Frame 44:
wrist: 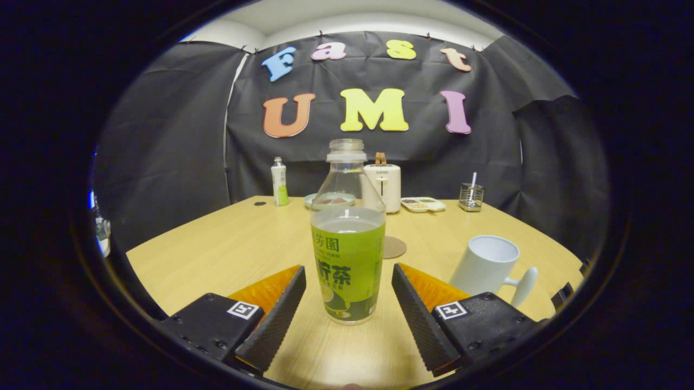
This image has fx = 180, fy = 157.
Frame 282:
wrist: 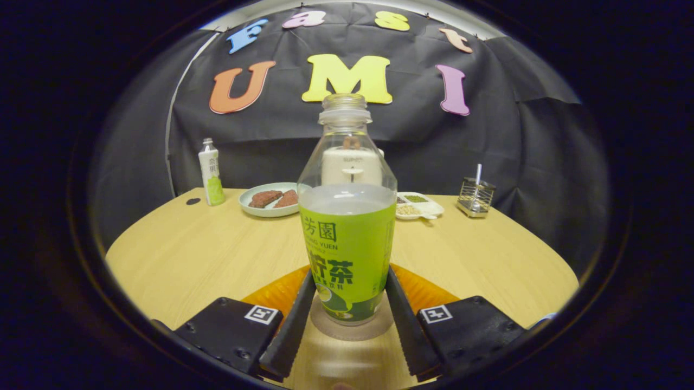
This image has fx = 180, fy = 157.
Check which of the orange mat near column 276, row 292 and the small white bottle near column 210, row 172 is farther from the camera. the small white bottle
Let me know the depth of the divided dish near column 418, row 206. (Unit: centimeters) about 43.7cm
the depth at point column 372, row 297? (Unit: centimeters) about 11.2cm
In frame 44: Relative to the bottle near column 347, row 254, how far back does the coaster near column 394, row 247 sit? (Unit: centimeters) about 20.7cm
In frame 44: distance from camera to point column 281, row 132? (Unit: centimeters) about 80.3cm
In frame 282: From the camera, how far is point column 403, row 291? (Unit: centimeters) about 9.6cm
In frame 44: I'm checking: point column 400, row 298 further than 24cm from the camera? no
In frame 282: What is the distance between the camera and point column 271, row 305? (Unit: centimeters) about 7.8cm
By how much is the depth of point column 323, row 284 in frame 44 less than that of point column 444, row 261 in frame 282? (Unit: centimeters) 11.0cm
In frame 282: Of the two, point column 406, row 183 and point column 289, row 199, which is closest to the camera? point column 289, row 199
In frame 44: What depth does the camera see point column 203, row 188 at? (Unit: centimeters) about 70.3cm
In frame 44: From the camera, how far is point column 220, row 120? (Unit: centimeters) about 71.8cm
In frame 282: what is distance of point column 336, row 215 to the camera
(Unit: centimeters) about 8.8cm
